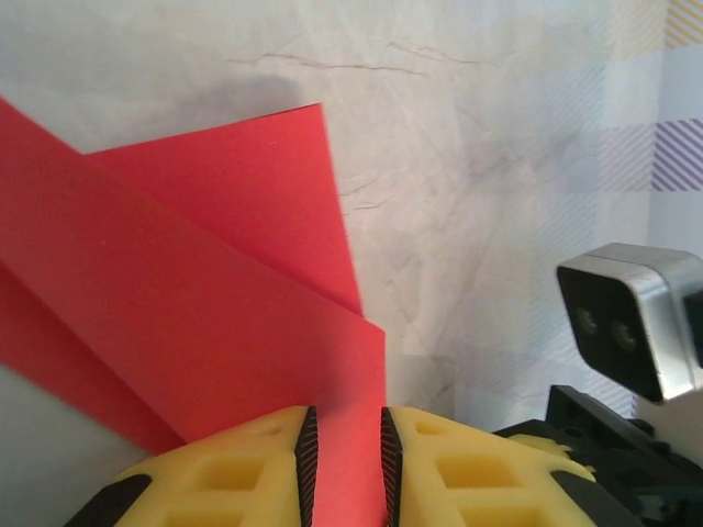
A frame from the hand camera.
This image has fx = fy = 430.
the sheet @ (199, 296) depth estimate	0.07m.
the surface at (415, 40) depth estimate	0.13m.
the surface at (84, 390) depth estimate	0.07m.
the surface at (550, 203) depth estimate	0.24m.
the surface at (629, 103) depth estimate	0.37m.
